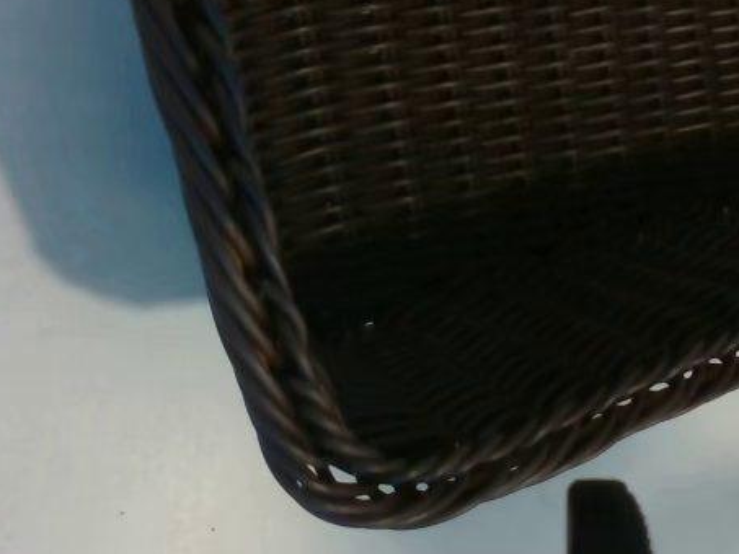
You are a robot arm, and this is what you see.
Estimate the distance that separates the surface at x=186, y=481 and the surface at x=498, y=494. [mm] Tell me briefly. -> Around 55 mm, point to point.
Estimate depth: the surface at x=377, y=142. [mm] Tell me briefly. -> Somewhere near 140 mm.
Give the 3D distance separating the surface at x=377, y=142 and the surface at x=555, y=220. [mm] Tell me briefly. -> Around 37 mm, point to point.
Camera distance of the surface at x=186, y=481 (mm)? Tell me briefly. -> Somewhere near 143 mm.
